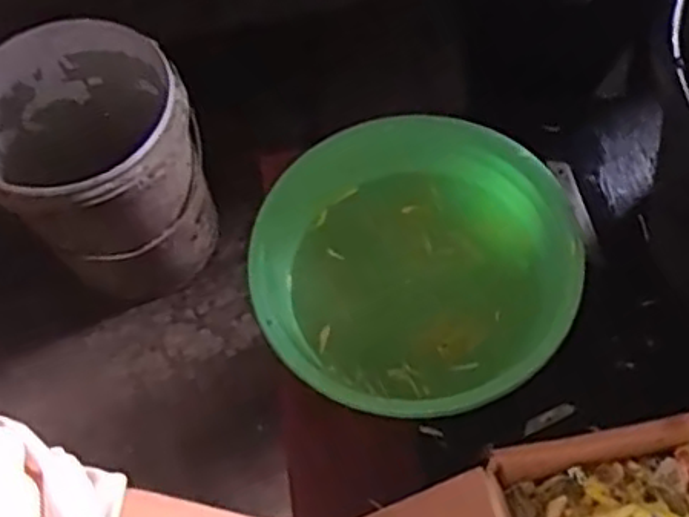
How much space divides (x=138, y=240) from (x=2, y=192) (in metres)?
0.210

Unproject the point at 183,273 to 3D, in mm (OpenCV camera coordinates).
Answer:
(-263, 26, 1431)

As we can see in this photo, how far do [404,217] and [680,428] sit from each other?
0.884 feet

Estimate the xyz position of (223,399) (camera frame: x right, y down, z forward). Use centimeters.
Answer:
(-18.9, 22.4, 136.5)

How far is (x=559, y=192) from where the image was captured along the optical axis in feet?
2.059

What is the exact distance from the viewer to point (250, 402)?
4.440 feet

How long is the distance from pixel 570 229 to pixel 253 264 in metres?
0.230

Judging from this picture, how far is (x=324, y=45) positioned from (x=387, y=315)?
0.929m

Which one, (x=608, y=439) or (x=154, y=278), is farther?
(x=154, y=278)

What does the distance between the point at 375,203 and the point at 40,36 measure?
2.620 ft

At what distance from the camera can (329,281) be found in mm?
655

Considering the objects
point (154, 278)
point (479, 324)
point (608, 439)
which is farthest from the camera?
point (154, 278)

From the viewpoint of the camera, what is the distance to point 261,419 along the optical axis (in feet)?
4.394

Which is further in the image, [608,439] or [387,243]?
[387,243]

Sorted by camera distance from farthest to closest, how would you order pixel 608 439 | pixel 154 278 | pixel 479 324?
pixel 154 278
pixel 479 324
pixel 608 439

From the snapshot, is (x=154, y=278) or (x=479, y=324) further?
(x=154, y=278)

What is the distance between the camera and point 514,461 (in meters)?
0.490

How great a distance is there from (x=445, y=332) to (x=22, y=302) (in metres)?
1.011

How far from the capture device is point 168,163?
3.947 feet

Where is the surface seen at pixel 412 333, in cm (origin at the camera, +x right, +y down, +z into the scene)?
(5.1, 5.6, 62.8)

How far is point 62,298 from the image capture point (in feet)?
4.734

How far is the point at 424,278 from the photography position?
0.644 m

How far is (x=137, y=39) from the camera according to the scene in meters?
1.280
